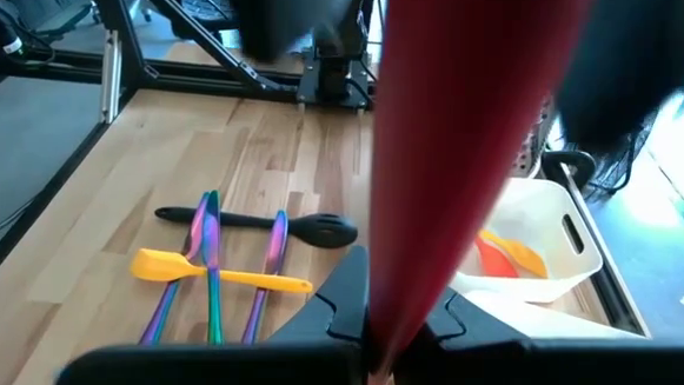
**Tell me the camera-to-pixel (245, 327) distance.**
It's about 16.0 inches away.

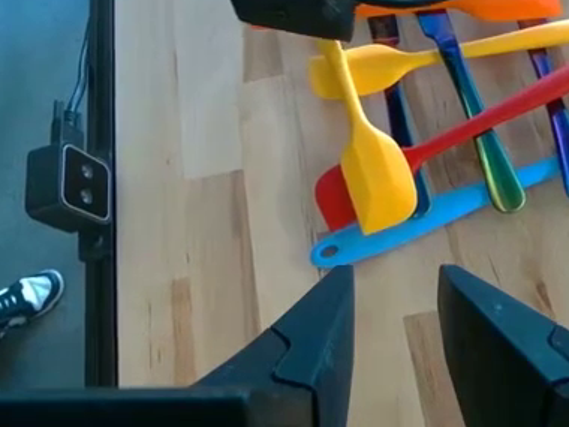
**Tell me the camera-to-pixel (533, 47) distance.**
It's about 11.8 inches away.

